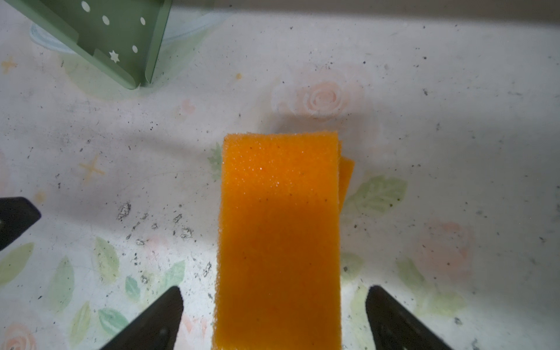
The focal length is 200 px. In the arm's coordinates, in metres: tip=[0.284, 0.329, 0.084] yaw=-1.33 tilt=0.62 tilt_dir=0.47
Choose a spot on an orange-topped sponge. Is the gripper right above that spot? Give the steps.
Orange-topped sponge: at (278, 250)
Where the gripper would land: (275, 288)
Gap right in the picture ≈ 0.002 m
Gap up in the picture ≈ 0.019 m
Picture right, in the arm's axes = (cos(yaw), sin(yaw)) = (cos(-1.33), sin(-1.33)) = (0.238, -0.971)
Picture up, in the arm's axes = (-sin(yaw), cos(yaw)) = (0.971, 0.238)
Move = gap right * picture right + gap up * picture up = 0.002 * (0.238, -0.971) + 0.019 * (0.971, 0.238) = (0.019, 0.003) m
Target = tip + move = (0.284, 0.329) + (0.019, 0.003) = (0.303, 0.332) m
Length of the move = sqrt(0.019^2 + 0.003^2) = 0.019 m
Lined up (within 0.02 m)? 0.019 < 0.02, so yes
